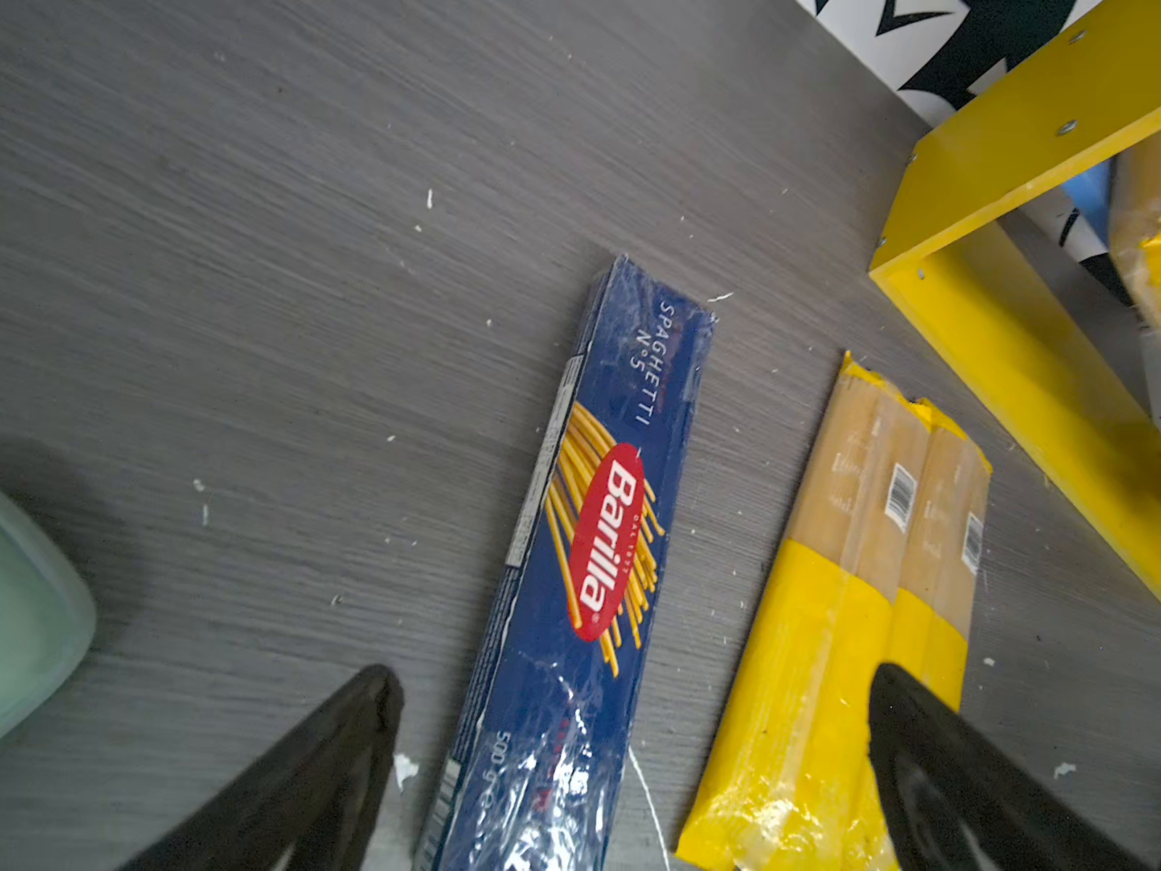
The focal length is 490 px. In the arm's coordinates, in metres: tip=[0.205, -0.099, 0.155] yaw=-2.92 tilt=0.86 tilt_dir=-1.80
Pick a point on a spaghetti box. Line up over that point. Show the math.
Spaghetti box: pixel (533, 766)
Where the gripper would land: (482, 629)
Error right in the image ≈ 0.019 m
Error up in the image ≈ -0.046 m
Image right, in the arm's axes = (cos(yaw), sin(yaw)) = (cos(-2.92), sin(-2.92)) = (-0.976, -0.220)
Image up, in the arm's axes = (-sin(yaw), cos(yaw)) = (0.220, -0.976)
Move = error right × image right + error up × image up = 0.019 × (-0.976, -0.220) + (-0.046) × (0.220, -0.976) = (-0.029, 0.041) m
Goal = tip + move = (0.205, -0.099) + (-0.029, 0.041) = (0.176, -0.058) m
Length of the move = √((-0.029)² + 0.041²) = 0.050 m
Lined up already (within 0.02 m)? 0.050 ≥ 0.02, so no
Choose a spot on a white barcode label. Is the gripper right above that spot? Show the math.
White barcode label: pixel (901, 482)
Where the gripper would land: (482, 629)
Error right in the image ≈ 0.269 m
Error up in the image ≈ 0.074 m
Image right, in the arm's axes = (cos(yaw), sin(yaw)) = (cos(-2.92), sin(-2.92)) = (-0.976, -0.220)
Image up, in the arm's axes = (-sin(yaw), cos(yaw)) = (0.220, -0.976)
Move = error right × image right + error up × image up = 0.269 × (-0.976, -0.220) + 0.074 × (0.220, -0.976) = (-0.246, -0.131) m
Goal = tip + move = (0.205, -0.099) + (-0.246, -0.131) = (-0.041, -0.230) m
Length of the move = √((-0.246)² + (-0.131)²) = 0.279 m
Lined up (within 0.02 m)? 0.279 ≥ 0.02, so no
